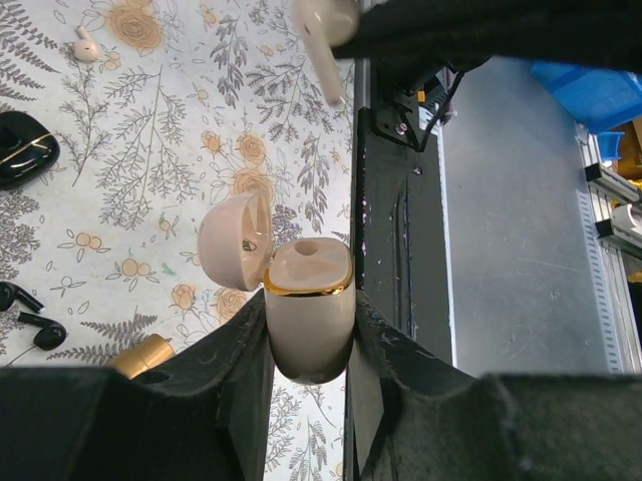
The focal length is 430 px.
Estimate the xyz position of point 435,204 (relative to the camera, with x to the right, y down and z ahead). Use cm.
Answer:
(13.8, -4.3, 52.0)

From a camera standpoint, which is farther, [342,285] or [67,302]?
[67,302]

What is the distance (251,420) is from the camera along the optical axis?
0.092 m

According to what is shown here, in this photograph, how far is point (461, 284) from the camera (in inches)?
19.90

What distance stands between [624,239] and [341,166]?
0.587 metres

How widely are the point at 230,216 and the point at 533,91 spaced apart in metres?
0.810

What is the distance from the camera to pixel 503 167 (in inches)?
24.83

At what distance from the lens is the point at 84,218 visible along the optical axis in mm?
306

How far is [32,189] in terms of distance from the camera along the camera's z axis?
0.293 meters

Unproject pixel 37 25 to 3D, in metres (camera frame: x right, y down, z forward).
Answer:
(-0.217, -0.165, 0.326)

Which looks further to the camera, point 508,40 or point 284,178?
point 284,178

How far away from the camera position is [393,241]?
0.466 meters

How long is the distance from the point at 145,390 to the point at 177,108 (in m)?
0.371

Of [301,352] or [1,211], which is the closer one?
[301,352]

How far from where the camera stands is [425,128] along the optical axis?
0.546 metres

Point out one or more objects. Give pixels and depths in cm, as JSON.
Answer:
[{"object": "black earbuds", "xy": [4, 296], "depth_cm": 25.9}, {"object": "smooth cream-pink case", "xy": [307, 286], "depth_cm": 9.9}, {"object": "black charging case", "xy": [6, 150], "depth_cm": 27.0}]

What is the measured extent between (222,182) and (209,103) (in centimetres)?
7.8

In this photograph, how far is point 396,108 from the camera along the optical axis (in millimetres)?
521
